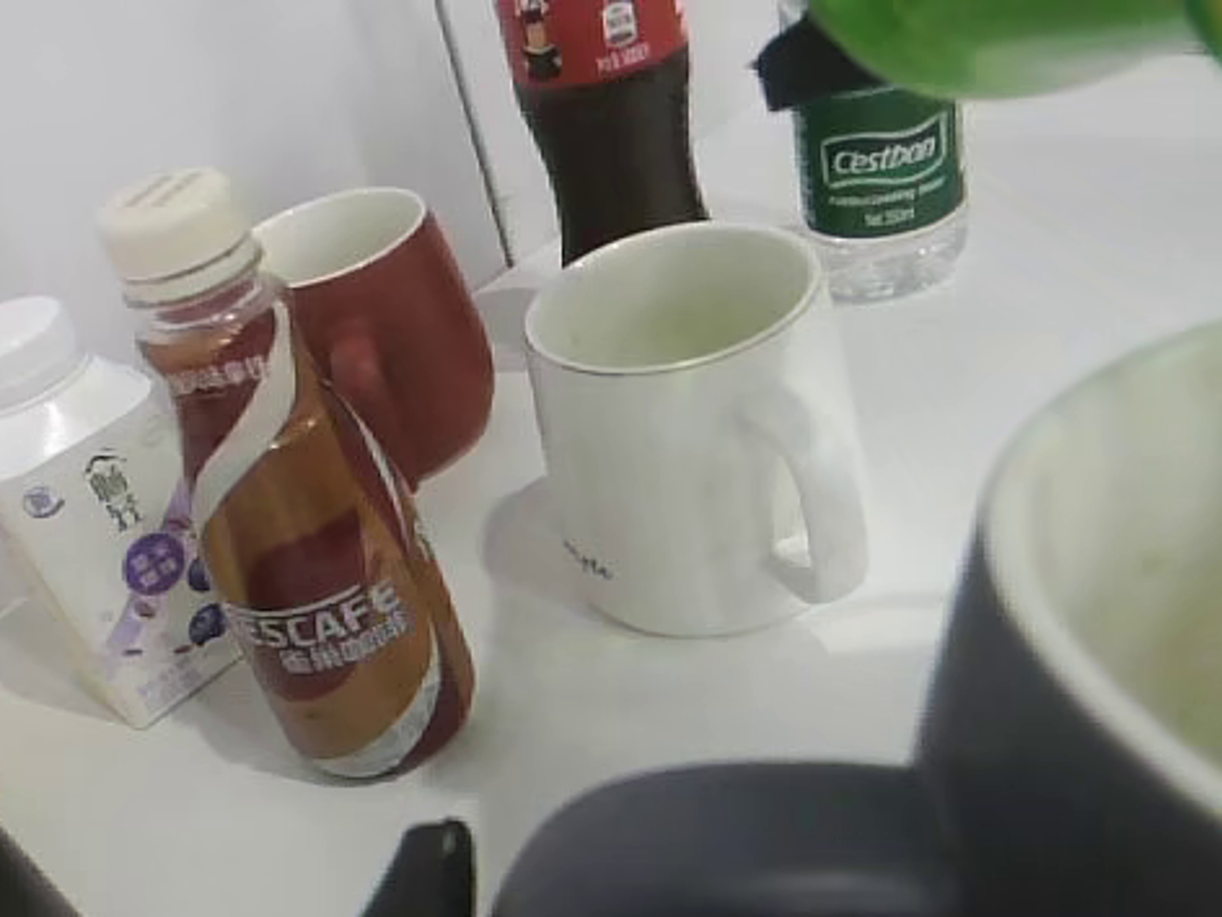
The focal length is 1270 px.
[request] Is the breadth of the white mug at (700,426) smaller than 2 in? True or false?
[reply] false
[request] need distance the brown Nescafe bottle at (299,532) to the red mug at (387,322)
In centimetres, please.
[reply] about 15.4 cm
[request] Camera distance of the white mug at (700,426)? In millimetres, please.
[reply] about 321 mm
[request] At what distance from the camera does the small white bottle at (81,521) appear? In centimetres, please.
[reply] about 36.3 cm
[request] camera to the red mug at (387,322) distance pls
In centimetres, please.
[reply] about 43.9 cm
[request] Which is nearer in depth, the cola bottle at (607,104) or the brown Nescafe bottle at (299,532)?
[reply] the brown Nescafe bottle
